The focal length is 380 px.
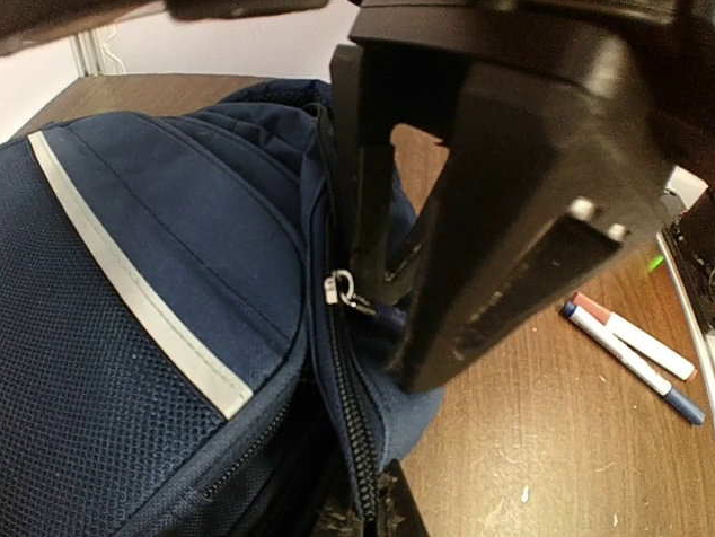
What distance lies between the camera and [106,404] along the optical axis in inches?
2.98

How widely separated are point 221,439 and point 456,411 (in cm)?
13.9

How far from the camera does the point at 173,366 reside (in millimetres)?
85

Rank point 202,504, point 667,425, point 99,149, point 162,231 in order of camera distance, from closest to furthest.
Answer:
point 202,504 < point 162,231 < point 99,149 < point 667,425

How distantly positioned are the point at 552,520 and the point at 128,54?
0.67m

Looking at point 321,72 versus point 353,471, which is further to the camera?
point 321,72

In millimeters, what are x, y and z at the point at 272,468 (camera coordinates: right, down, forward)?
(-22, 51, 86)

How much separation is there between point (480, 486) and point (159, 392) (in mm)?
154

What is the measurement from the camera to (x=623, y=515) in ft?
0.48

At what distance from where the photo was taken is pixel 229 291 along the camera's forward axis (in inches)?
3.99

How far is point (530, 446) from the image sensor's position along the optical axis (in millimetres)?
172

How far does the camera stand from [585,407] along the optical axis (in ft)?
0.61

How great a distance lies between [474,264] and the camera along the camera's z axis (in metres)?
0.06

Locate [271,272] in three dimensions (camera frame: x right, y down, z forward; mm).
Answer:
(-25, 1, 107)

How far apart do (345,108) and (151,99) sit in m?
0.36

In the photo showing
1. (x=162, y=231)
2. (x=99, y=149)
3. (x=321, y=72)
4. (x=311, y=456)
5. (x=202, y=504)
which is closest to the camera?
(x=202, y=504)

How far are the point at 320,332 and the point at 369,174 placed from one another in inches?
1.61

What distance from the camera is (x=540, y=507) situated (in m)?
0.15

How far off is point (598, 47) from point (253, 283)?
96mm

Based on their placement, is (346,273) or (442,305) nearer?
(442,305)

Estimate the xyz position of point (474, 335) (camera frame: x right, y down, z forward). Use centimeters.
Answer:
(2.8, 1.6, 8.6)

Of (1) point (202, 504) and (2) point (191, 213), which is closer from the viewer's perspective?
(1) point (202, 504)

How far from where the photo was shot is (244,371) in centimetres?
8.6
